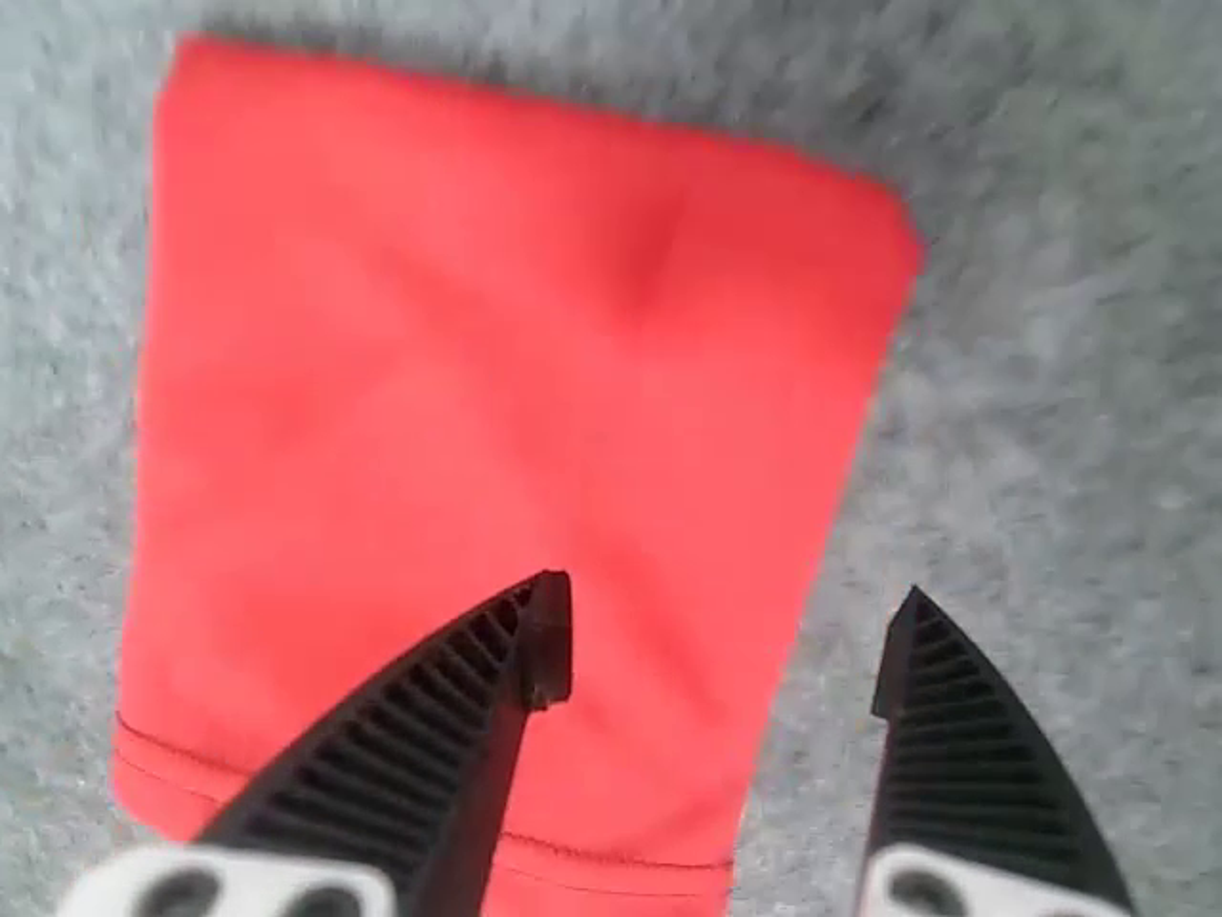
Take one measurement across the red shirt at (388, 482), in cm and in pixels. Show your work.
Physical span ≈ 16.3 cm
Edges: (140, 432), (814, 568)
Span in the image = √((814 - 140)² + (568 - 432)²) = 688 px
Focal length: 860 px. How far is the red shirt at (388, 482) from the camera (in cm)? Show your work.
Depth = focal length · physical span / span in the image = 860 · 16.3 / 688 = 20.4 cm
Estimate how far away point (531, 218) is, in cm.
18.3
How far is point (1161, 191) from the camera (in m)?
0.163
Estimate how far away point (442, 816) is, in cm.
8.5
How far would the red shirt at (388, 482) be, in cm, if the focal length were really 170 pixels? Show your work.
Depth = focal length · physical span / span in the image = 170 · 16.3 / 688 = 4.0 cm
